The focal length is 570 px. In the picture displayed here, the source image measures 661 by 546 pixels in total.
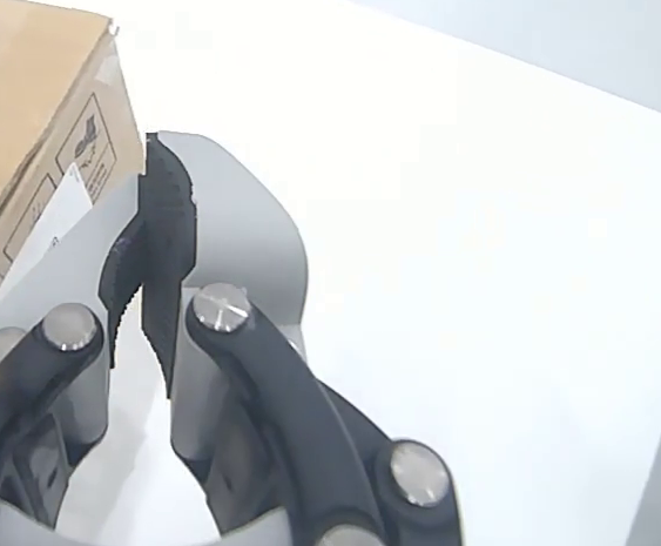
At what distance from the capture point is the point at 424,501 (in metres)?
0.076

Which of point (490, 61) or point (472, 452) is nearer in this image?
point (472, 452)

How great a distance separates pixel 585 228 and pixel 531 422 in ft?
0.391

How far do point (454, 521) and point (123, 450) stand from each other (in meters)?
0.253

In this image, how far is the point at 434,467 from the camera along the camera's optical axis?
0.080 meters

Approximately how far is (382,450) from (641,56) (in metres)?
1.512

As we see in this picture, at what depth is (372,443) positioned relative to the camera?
83mm

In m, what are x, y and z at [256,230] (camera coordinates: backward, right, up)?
(-0.098, -0.013, 0.006)

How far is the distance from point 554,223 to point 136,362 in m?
0.255

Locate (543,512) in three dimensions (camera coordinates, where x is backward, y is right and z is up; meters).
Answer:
(-0.313, 0.094, -0.111)

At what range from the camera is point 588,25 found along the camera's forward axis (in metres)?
1.374

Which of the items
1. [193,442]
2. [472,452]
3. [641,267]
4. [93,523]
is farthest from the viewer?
[641,267]

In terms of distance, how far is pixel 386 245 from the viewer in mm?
352

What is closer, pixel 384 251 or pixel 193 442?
pixel 193 442

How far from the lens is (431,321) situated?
0.340 m

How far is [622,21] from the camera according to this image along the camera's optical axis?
139.5 centimetres

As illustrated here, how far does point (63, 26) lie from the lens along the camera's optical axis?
18.7 centimetres

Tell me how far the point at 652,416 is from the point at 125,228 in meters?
0.315

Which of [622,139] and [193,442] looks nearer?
[193,442]

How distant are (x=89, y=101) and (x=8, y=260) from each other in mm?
66

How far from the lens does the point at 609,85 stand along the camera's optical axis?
4.290 feet

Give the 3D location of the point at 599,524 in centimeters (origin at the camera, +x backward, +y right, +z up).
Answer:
(-31.6, 11.9, -11.5)

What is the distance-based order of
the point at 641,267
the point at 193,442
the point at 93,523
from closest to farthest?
the point at 193,442
the point at 93,523
the point at 641,267
